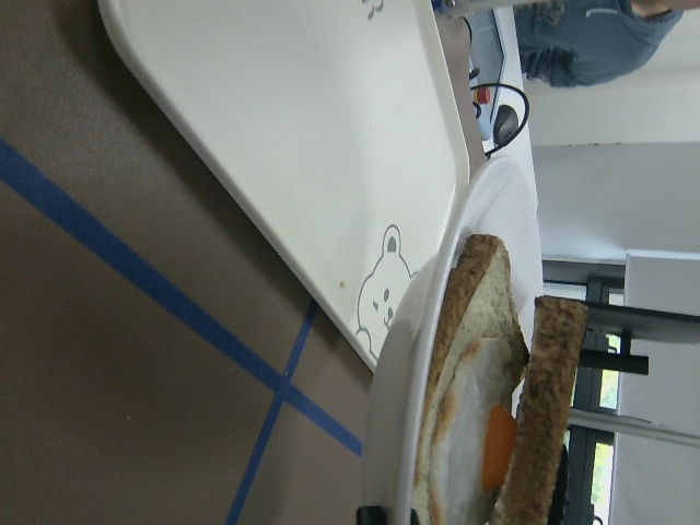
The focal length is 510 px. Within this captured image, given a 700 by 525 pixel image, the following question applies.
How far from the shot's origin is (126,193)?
18.8 centimetres

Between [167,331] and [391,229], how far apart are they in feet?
0.738

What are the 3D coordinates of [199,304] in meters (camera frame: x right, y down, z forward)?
(-0.067, 0.017, 0.225)

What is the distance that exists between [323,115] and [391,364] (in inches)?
7.29

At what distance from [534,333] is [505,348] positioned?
16 mm

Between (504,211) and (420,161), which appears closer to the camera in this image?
(504,211)

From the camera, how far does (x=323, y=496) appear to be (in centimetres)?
34.0

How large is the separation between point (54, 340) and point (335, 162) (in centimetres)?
19.4

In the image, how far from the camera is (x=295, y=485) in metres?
0.308

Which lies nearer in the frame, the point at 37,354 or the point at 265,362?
the point at 37,354

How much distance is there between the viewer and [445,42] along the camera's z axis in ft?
1.524

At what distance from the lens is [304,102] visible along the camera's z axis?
0.923 ft

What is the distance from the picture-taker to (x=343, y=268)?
0.335 meters

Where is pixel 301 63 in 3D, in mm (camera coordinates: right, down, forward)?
(-27, -109, 275)

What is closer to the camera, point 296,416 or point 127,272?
point 127,272

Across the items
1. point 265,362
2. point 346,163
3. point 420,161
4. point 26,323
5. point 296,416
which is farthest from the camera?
point 420,161

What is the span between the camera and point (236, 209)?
242mm

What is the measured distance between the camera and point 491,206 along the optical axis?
0.751 feet

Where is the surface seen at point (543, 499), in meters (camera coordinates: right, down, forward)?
(0.061, 0.074, 0.160)

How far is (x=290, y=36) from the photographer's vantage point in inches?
10.46

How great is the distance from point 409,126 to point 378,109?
6.1cm

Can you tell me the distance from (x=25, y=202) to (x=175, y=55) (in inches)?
3.26

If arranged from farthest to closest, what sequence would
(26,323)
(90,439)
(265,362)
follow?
1. (265,362)
2. (90,439)
3. (26,323)
